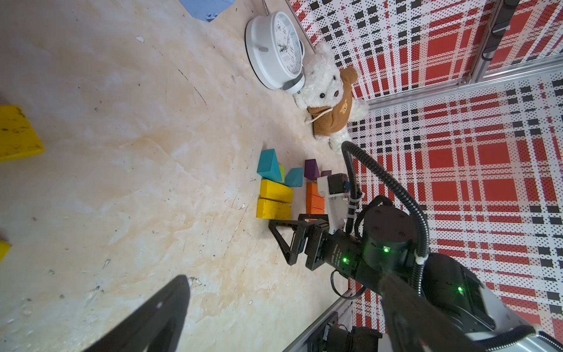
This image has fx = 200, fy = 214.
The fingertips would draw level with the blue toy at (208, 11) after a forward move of 24 centimeters.
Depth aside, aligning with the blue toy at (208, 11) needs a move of 9 centimeters to the left and 15 centimeters up.
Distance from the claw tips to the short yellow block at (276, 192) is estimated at 27 centimeters.
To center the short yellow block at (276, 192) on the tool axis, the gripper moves 1 centimeter to the left and 10 centimeters down.
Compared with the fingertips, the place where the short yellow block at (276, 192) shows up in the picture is higher.
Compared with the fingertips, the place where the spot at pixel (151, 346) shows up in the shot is lower.
